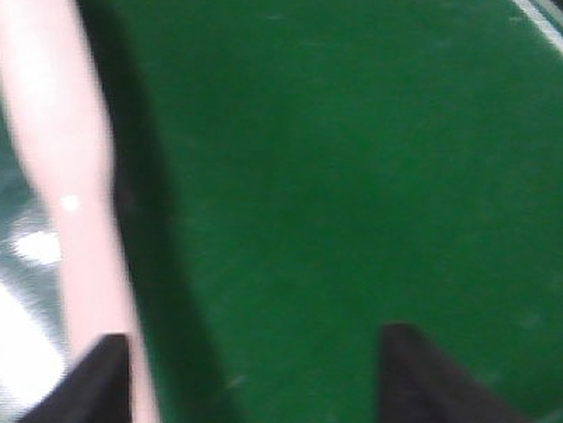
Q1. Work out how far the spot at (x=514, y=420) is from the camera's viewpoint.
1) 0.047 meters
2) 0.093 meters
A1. 2

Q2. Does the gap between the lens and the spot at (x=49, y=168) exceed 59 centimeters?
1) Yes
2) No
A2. 2

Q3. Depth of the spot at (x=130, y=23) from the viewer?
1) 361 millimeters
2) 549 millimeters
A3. 1

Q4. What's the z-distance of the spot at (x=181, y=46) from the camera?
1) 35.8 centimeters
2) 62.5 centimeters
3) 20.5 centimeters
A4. 1

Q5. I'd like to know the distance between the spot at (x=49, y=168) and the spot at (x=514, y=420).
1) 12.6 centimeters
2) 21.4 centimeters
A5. 2

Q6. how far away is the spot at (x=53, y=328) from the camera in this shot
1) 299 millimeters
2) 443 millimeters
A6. 1

